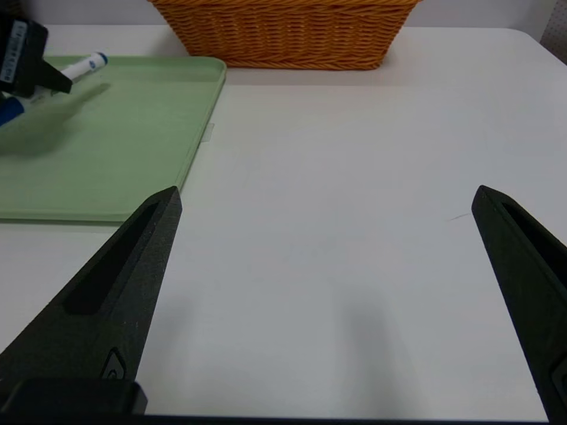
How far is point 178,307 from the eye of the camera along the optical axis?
8.47 inches

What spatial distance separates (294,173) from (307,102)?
119mm

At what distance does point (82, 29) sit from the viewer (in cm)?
57.1

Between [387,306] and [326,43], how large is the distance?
310 mm

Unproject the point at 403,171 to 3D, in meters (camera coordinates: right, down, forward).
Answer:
(0.094, -0.032, 0.300)

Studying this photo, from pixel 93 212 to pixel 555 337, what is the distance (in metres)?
0.26

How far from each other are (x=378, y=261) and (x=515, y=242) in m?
0.14

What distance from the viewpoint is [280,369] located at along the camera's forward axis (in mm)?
188

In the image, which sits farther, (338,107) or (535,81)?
(535,81)

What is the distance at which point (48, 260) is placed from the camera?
24.1cm

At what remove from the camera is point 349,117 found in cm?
36.1

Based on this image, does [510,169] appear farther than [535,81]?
No

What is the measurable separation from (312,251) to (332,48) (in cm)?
27.0

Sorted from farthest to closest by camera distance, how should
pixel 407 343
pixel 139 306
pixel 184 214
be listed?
pixel 184 214 > pixel 407 343 > pixel 139 306

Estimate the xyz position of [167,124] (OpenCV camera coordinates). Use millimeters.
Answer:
(-107, -81, 355)

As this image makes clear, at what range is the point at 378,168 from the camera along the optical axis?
0.995ft

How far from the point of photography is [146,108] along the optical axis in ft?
1.24

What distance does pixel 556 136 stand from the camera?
33.4 cm

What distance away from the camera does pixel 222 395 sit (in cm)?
17.9

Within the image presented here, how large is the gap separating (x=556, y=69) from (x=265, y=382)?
0.48 metres

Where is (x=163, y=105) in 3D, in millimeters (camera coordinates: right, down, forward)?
(-118, -105, 380)

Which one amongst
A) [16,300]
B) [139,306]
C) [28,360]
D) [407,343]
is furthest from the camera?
[16,300]
